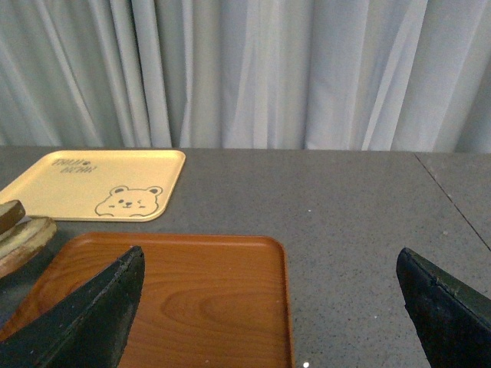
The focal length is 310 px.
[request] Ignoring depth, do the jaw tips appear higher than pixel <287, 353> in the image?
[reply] Yes.
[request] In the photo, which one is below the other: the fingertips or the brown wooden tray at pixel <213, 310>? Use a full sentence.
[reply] In the photo, the brown wooden tray at pixel <213, 310> is below the fingertips.
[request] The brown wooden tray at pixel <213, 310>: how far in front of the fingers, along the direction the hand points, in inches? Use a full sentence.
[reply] The remaining forward travel before the fingers are even with the brown wooden tray at pixel <213, 310> is 6.2 in.
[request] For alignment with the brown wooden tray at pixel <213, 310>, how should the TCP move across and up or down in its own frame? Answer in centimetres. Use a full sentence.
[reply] The sideways and vertical offset from the gripper's axis to the brown wooden tray at pixel <213, 310> is 4.5 cm left and 22.8 cm down.
